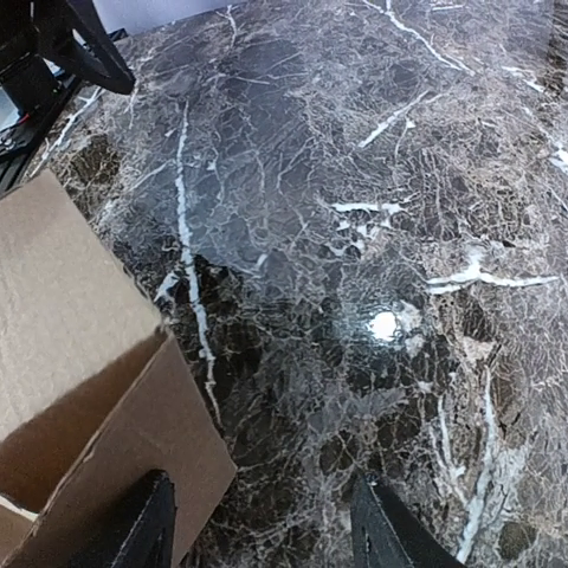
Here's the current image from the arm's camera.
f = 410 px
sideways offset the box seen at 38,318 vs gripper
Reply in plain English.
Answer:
The arm's lateral step to align the jaws with the box seen at 38,318 is 0.057 m to the left.
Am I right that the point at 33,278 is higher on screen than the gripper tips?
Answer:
Yes.
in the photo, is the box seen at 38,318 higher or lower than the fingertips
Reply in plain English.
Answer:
In the photo, the box seen at 38,318 appears higher than the fingertips.
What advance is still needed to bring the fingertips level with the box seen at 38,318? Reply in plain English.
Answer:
The box seen at 38,318 lies ahead of the gripper tips, along the gripper axis, by 0.016 m.
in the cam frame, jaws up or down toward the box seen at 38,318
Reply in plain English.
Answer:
Per the wrist feed, pointing the jaws at the box seen at 38,318 needs a move up.
